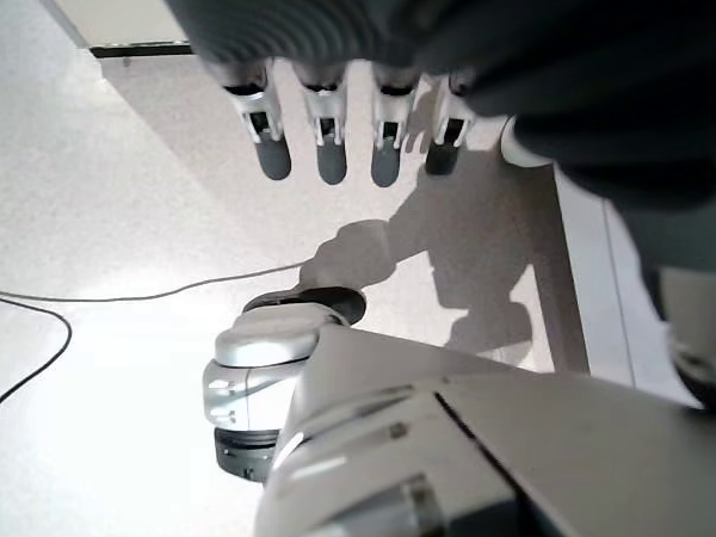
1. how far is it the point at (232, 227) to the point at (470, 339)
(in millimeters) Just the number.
476
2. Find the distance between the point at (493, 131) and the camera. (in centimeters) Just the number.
77.2
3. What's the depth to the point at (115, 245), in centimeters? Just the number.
58.0
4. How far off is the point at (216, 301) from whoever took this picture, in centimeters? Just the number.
59.9
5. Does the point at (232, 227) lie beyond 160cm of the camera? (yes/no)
no
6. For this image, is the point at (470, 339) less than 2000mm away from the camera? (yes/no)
yes
